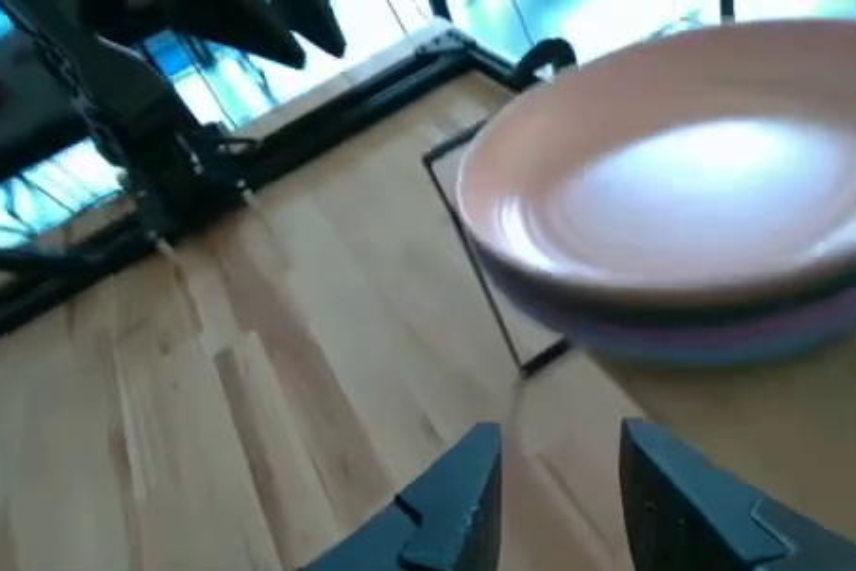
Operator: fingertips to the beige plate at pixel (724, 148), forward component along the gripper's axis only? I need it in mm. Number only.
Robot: 198
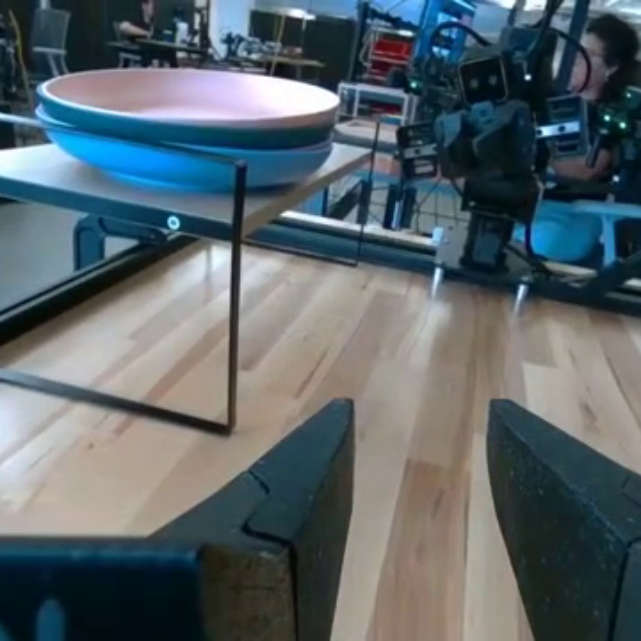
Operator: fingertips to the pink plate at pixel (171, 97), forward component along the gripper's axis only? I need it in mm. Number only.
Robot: 381
